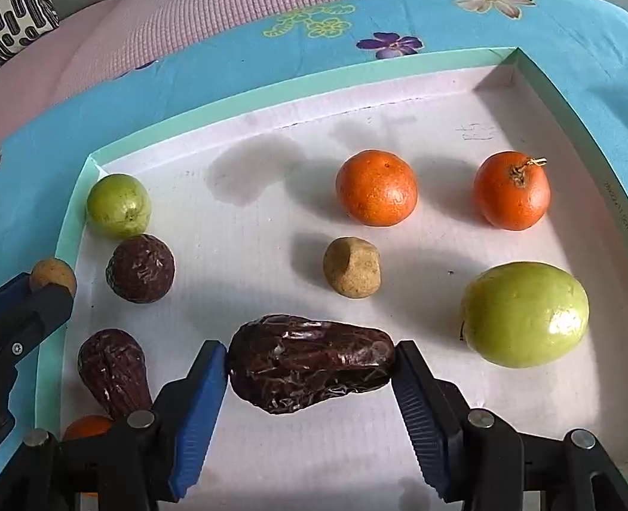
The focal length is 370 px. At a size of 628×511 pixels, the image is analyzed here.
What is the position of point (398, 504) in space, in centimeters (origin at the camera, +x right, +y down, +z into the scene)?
(3.4, 9.7, 11.6)

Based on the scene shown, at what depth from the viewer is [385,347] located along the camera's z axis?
0.351ft

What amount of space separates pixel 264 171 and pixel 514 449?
0.18 m

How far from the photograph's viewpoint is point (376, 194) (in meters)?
0.15

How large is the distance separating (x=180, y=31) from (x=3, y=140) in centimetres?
27.8

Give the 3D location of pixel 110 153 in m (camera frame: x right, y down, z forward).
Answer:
(-0.135, -0.068, 0.210)

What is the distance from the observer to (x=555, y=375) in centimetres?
12.2

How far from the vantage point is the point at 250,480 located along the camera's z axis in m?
0.13

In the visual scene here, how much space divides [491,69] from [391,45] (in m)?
0.08

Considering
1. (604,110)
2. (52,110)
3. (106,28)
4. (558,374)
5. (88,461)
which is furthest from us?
(106,28)

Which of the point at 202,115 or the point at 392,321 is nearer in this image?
the point at 392,321

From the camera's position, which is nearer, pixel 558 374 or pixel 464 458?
pixel 464 458

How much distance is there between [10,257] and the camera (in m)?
0.23

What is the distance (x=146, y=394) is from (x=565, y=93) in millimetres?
295

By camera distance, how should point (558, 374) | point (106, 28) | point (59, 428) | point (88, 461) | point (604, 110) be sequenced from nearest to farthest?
point (88, 461)
point (558, 374)
point (59, 428)
point (604, 110)
point (106, 28)

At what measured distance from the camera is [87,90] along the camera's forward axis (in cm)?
31.7

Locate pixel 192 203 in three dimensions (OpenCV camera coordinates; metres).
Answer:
(-0.070, -0.030, 0.202)

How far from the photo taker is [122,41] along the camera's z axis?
36.6 centimetres

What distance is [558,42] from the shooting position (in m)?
0.21

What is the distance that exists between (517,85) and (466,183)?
88 mm

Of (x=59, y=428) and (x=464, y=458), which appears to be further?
(x=59, y=428)

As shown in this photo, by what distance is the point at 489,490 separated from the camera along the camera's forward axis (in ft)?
0.17

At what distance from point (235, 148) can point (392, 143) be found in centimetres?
9.4
